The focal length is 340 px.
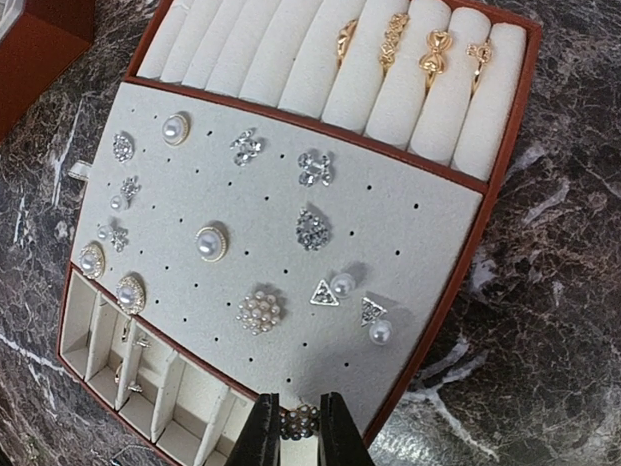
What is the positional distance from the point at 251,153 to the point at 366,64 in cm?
4.6

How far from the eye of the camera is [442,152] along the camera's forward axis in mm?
92

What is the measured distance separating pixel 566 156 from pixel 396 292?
81mm

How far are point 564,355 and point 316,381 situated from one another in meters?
0.092

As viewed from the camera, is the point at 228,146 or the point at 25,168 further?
the point at 25,168

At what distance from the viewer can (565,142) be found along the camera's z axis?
0.098 meters

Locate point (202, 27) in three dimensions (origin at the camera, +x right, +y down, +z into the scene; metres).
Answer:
(-0.043, -0.084, 0.118)

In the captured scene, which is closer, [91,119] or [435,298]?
[435,298]

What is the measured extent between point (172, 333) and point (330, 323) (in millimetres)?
61

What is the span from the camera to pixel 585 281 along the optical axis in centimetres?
9.6

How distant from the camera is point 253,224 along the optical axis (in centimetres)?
10.8

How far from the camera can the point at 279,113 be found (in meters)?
0.106

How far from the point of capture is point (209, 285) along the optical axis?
11.3 centimetres

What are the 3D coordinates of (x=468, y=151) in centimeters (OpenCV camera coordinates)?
(4.5, -2.3, 8.9)

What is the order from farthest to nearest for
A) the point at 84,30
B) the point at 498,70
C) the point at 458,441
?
the point at 84,30
the point at 458,441
the point at 498,70

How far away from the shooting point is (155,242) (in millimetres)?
120

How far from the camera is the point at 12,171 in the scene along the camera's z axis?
20.1 cm

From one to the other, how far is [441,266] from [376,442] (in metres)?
0.079

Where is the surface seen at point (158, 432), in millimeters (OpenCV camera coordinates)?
(-68, 91, 127)

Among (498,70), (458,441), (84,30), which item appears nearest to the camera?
(498,70)

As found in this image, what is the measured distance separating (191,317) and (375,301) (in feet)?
0.213

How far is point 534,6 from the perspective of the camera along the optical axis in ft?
0.323

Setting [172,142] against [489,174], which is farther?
[172,142]
